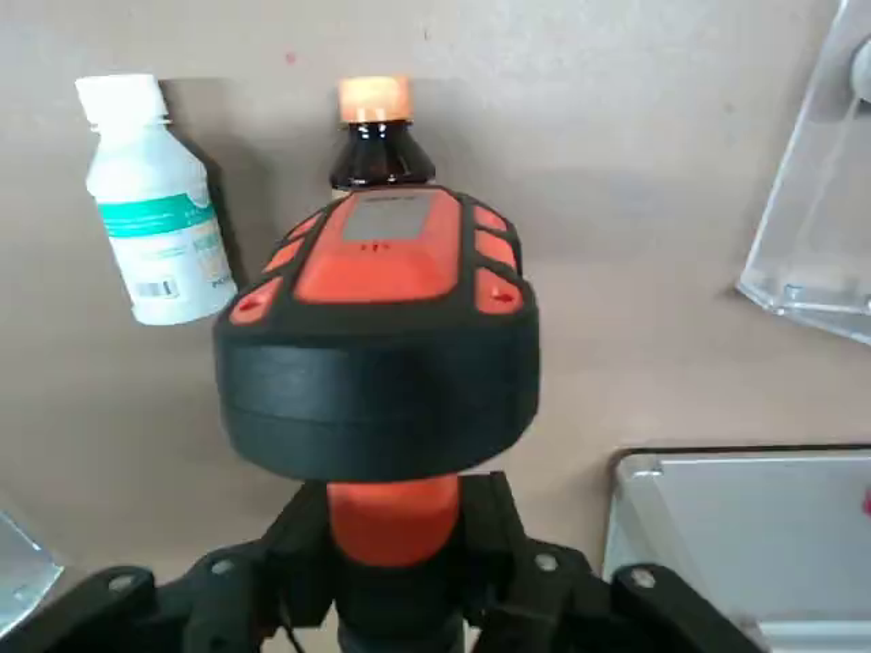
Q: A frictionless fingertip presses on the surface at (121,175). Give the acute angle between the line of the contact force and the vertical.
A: 24°
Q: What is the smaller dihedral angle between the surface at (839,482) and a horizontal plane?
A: 89°
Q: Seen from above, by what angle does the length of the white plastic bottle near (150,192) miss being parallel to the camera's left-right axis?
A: 84°
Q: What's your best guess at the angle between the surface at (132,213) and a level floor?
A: 4°
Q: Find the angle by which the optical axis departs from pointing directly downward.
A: 25°
